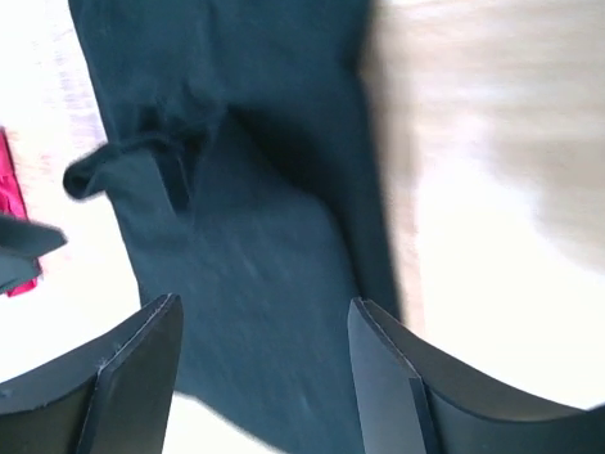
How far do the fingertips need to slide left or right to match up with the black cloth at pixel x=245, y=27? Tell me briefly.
Approximately 0.9 centimeters left.
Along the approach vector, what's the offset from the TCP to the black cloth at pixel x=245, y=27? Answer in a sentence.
The black cloth at pixel x=245, y=27 is 13.1 centimeters ahead.
